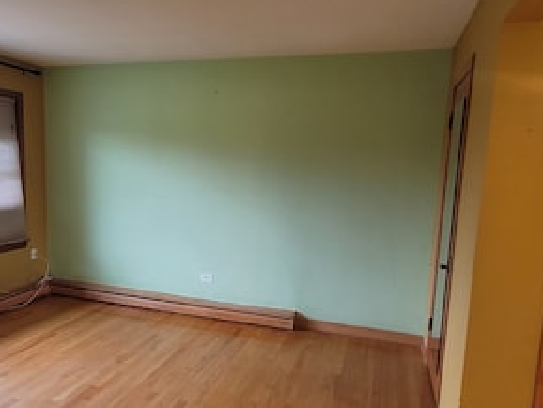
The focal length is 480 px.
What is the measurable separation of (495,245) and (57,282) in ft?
13.8

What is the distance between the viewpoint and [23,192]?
174 inches

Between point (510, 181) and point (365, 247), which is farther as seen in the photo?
point (365, 247)

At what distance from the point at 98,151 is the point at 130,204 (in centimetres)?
62

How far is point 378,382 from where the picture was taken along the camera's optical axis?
10.8ft

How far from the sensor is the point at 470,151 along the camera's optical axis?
8.32 ft

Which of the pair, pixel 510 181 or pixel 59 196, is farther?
pixel 59 196

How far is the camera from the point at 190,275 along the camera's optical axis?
4.47 metres

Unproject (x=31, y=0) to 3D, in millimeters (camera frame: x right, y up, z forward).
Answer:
(-1367, 1147, 2601)

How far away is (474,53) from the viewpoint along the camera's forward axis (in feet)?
8.84

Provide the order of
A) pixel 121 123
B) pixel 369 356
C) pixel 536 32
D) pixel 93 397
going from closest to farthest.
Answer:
1. pixel 536 32
2. pixel 93 397
3. pixel 369 356
4. pixel 121 123

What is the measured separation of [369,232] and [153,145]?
2096 mm

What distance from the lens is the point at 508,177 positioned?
6.64 feet

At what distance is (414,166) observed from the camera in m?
3.93

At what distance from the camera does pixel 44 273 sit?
477 cm

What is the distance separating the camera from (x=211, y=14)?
292 cm

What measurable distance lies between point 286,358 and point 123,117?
2.67 m

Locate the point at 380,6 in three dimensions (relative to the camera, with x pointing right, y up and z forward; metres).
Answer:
(0.58, 1.09, 2.84)

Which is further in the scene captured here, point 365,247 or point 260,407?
point 365,247

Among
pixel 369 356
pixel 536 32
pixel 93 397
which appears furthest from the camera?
pixel 369 356

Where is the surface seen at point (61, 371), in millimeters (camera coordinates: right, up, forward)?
(-1441, -1142, 3043)

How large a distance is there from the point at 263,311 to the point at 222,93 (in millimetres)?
1964

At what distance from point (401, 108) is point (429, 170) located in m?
0.52
